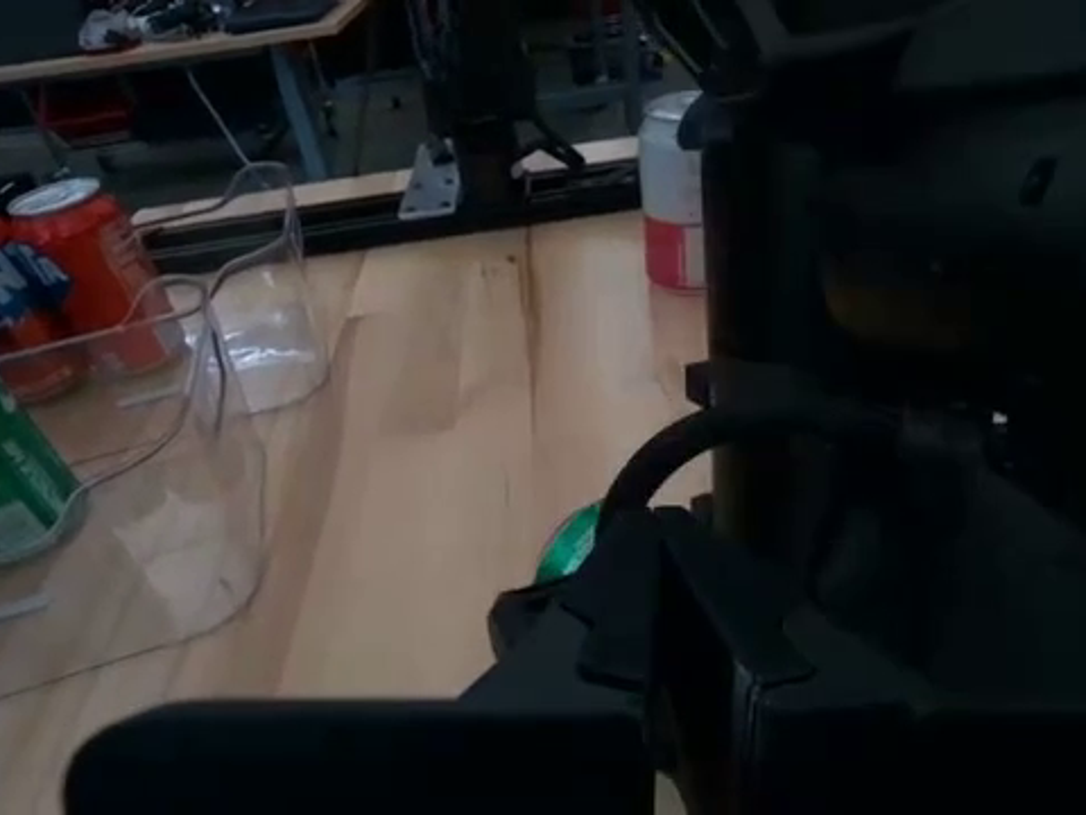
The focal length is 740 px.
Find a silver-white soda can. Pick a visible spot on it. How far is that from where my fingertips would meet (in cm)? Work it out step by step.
Where the fingertips would meet: at (645, 544), depth ≈ 11.0 cm
Silver-white soda can: at (666, 236), depth ≈ 49.8 cm
Ahead = object depth - fingertip depth = 49.8 - 11.0 = 38.8 cm
Right of the fingertips ≈ 5.0 cm
Down from the fingertips ≈ -14.1 cm
Straight-line distance = √(ahead² + right² + down²) = √(38.8² + 5.0² + (-14.1)²) = 41.6 cm
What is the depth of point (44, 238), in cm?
45.8
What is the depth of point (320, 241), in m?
0.654
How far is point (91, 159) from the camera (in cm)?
327.8
